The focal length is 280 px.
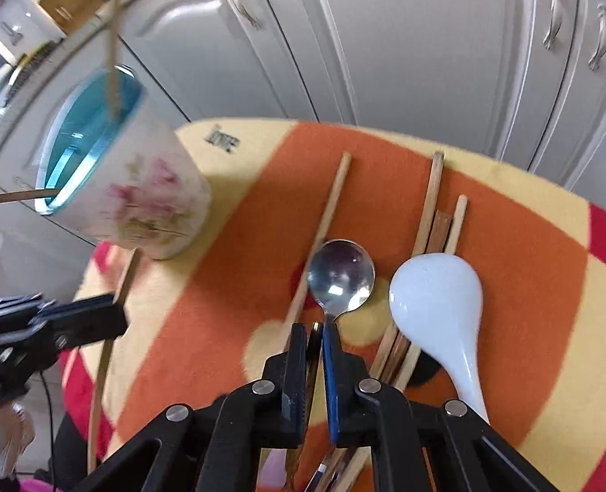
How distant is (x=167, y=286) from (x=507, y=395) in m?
0.256

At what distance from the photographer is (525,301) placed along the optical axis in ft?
0.403

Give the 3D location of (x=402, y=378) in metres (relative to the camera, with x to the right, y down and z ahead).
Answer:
(0.051, 0.067, 0.123)

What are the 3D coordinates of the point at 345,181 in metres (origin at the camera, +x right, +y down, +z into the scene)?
(0.030, -0.047, 0.196)

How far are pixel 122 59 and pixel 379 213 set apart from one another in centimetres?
76.1

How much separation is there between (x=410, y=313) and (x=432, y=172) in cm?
9.9

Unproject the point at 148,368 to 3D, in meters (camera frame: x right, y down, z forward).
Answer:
(-0.128, 0.098, 0.185)

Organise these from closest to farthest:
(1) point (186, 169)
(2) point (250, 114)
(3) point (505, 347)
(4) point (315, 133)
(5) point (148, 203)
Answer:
(3) point (505, 347) → (5) point (148, 203) → (1) point (186, 169) → (4) point (315, 133) → (2) point (250, 114)

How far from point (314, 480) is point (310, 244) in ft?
0.490

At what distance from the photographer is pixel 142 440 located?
4.7cm

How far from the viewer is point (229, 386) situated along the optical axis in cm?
16.0

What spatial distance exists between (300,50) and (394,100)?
18.6cm

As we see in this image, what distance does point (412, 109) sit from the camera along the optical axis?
0.419 meters

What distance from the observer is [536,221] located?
0.137m

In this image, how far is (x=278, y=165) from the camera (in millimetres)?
224

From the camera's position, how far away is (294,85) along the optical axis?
488 millimetres

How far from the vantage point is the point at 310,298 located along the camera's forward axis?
16.8 centimetres

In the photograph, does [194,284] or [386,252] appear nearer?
[386,252]

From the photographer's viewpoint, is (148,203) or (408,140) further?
(408,140)

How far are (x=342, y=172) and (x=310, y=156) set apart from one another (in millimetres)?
37

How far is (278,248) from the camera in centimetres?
19.1

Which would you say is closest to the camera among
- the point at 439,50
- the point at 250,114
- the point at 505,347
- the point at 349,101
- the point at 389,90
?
the point at 505,347

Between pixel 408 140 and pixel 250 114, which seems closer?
pixel 408 140
